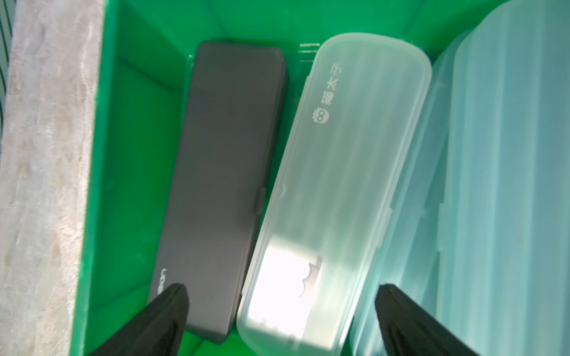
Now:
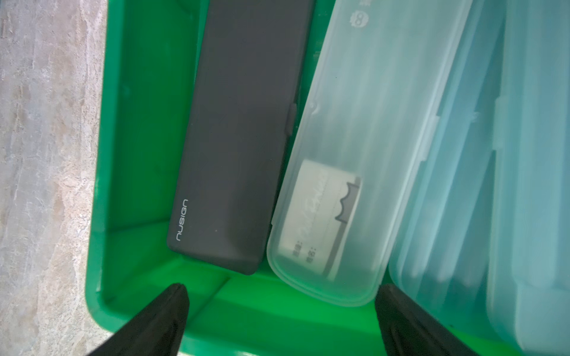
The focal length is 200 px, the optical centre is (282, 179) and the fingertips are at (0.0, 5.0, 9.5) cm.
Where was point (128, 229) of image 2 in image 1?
[108, 303]
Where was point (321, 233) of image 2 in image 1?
[285, 309]
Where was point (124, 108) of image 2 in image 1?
[106, 197]
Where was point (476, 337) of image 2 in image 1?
out of view
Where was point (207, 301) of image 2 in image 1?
out of view
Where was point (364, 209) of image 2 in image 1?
[324, 288]
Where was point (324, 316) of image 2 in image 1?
out of view
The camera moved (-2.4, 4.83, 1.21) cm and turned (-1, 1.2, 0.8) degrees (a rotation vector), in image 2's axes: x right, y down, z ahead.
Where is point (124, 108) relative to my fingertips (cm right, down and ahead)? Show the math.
Same point in image 1: (106, 197)
Lens distortion: small
Without the rotation = (106, 197) rotated by (1, -1.2, -0.8) degrees = (99, 196)
Disparity in y = 196 − 108 = 88 px
Pixels from centre = 196 − 179 = 17 px
Depth = (focal length × move down − pixels from centre × move ahead) / disparity = (200 × 4.83 − 17 × 1.21) / 88 = (966 − 20.57) / 88 = 945.43 / 88 = 10.7 cm
Right of the camera ≈ -8.5 cm
Down from the camera ≈ -3.6 cm
From the fingertips = (right, down, depth) − fingertips = (-8.5, -3.6, 10.7) − (0.0, 5.0, 9.5) = (-8.5, -8.6, 1.2) cm
Between the fingers? no
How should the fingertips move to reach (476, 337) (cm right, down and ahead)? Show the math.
Same point in image 1: out of view, so can't triangulate
Depth ≈ 10.7 cm
Right of the camera ≈ 10.5 cm
Down from the camera ≈ 8.0 cm
From the fingertips = (right, down, depth) − fingertips = (10.5, 8.0, 10.7) − (0.0, 5.0, 9.5) = (10.5, 3.0, 1.2) cm
Between the fingers? no
